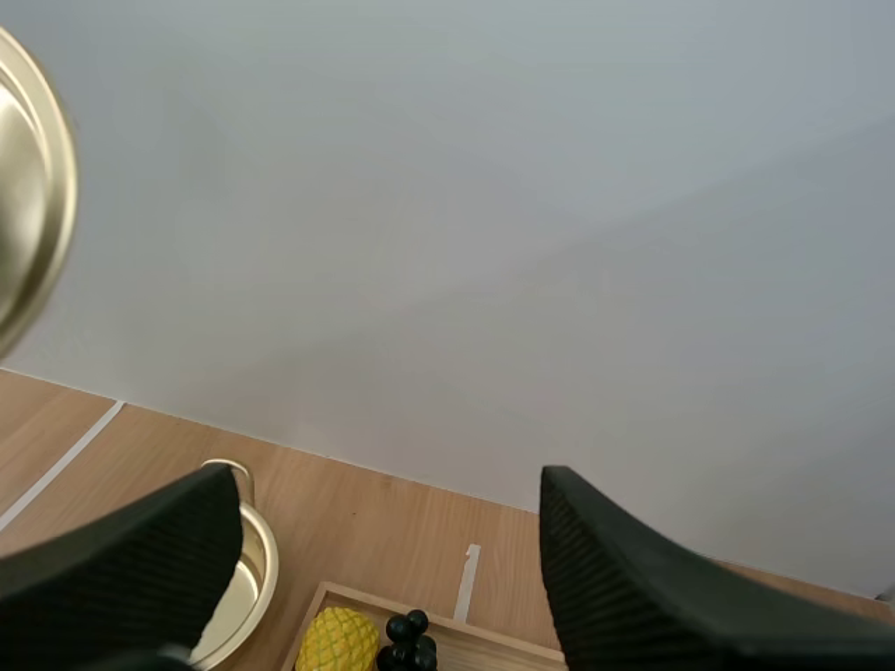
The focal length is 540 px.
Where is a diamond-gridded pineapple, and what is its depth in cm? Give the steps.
Pixel: (340, 642)
Edges: (304, 638), (378, 638)
Size in pixels = 378 - 304 = 74 px
True size: about 5.7 cm
Depth = focal length * true size / size in pixels = 540 * 5.7 / 74 = 41.6 cm
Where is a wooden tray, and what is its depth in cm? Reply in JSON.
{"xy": [467, 649], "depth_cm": 46.8}
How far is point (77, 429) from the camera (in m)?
0.61
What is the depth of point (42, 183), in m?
0.20
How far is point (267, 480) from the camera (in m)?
0.59
